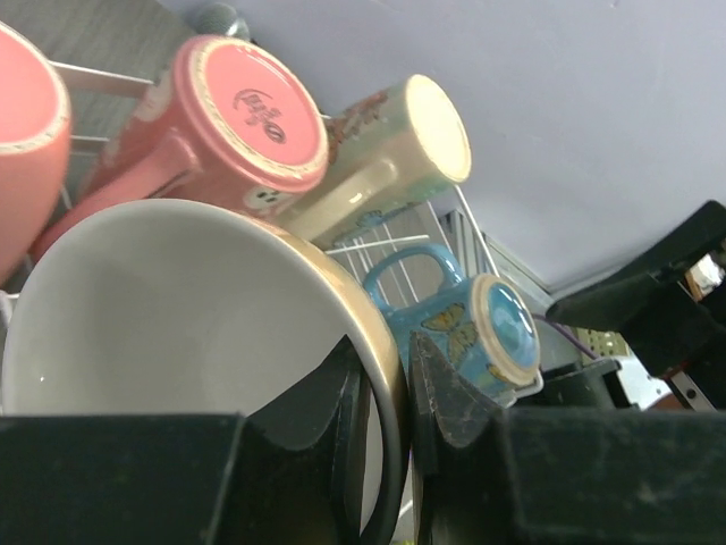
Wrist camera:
Prompt: To bring the pink mug near [218, 144] toward the cream mug near [398, 135], should the gripper drag it rightward in the image?
Response: yes

Prompt: Suppose a camera move to centre the pink mug near [218, 144] is too small. Which side of centre will the pink mug near [218, 144] still be on, left or right?
Response: left

